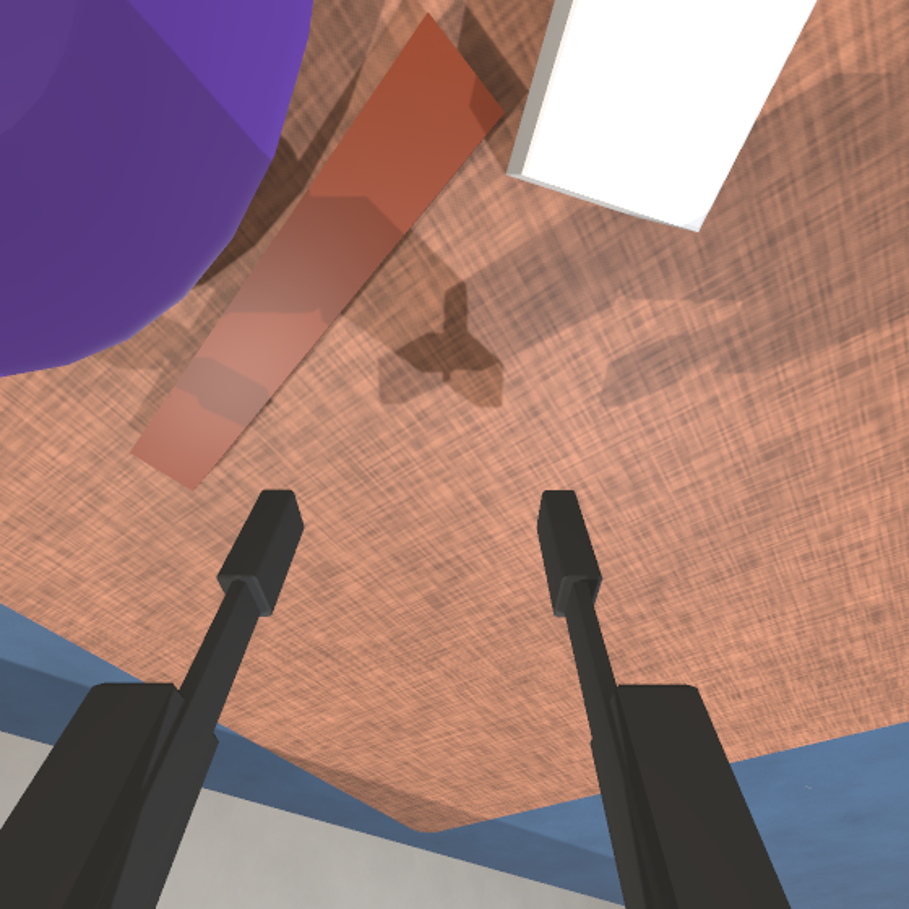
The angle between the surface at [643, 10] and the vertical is 90 degrees.
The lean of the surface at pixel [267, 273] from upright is 90 degrees.
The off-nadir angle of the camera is 33 degrees.
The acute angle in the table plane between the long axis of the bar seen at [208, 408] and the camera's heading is 43 degrees.
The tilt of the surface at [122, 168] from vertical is 68 degrees.
